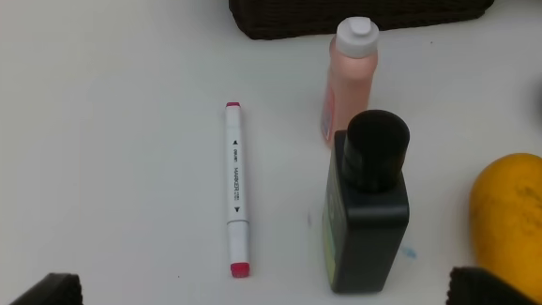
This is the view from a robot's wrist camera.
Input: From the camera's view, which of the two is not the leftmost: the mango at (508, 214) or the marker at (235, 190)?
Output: The mango.
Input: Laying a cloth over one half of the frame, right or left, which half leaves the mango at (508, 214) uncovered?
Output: Left.
